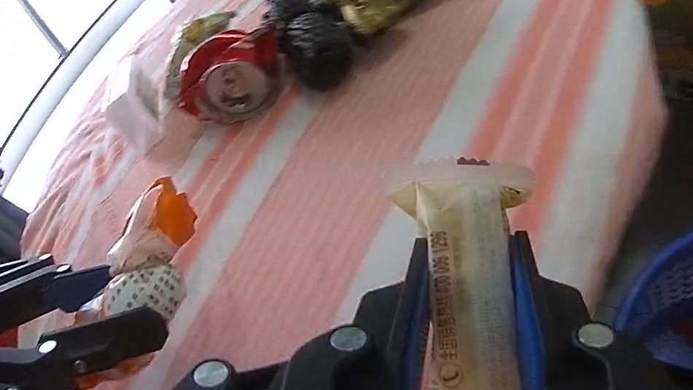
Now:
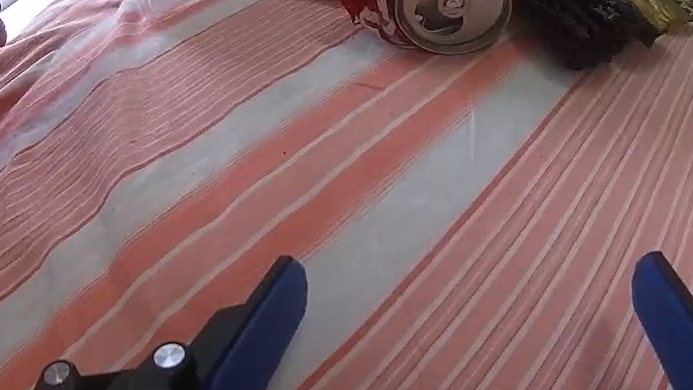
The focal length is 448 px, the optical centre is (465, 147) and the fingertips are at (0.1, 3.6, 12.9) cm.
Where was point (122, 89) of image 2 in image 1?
[104, 213]
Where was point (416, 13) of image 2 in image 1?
[223, 102]
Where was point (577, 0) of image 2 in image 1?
[298, 50]
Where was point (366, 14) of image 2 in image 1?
[200, 115]
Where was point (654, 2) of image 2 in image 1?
[369, 10]
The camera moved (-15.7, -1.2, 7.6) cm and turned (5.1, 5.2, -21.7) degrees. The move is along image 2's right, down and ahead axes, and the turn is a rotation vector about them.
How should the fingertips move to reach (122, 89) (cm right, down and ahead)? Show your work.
Same point in image 1: (104, 213)
Lens distortion: too large to triangulate
Depth by eye ≈ 18.3 cm
Right of the camera ≈ -18.1 cm
Down from the camera ≈ -3.0 cm
From the fingertips = (right, down, depth) − fingertips = (-18.1, -3.0, 18.3) − (0.1, 3.6, 12.9) = (-18.2, -6.6, 5.4) cm
Would the fingertips close on that exact spot? no
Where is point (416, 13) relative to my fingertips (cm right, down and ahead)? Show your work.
Same point in image 1: (223, 102)
Lens distortion: too large to triangulate
Depth by eye ≈ 19.7 cm
Right of the camera ≈ -2.3 cm
Down from the camera ≈ -6.1 cm
From the fingertips = (right, down, depth) − fingertips = (-2.3, -6.1, 19.7) − (0.1, 3.6, 12.9) = (-2.4, -9.7, 6.8) cm
Would the fingertips close on that exact spot? no
